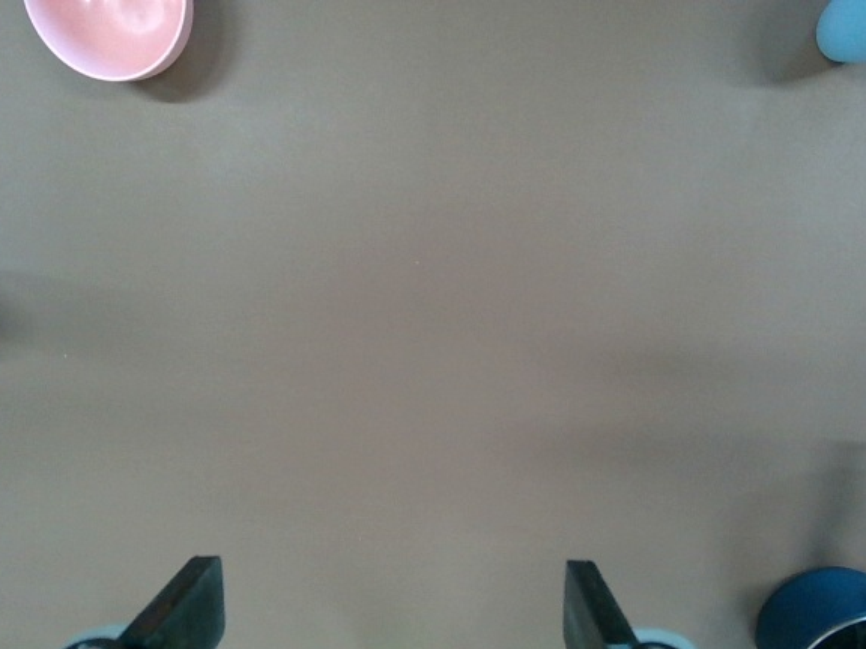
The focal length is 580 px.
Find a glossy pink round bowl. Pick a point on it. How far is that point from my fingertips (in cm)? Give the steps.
Where the fingertips would meet: at (400, 574), depth ≈ 16.4 cm
Glossy pink round bowl: at (115, 41), depth ≈ 50.9 cm
Ahead = object depth - fingertip depth = 50.9 - 16.4 = 34.5 cm
Right of the fingertips ≈ -27.5 cm
Down from the fingertips ≈ -34.4 cm
Straight-line distance = √(ahead² + right² + down²) = √(34.5² + (-27.5)² + (-34.4)²) = 55.9 cm
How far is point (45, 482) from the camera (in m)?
0.651
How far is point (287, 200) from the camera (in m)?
0.557
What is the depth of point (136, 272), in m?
0.583
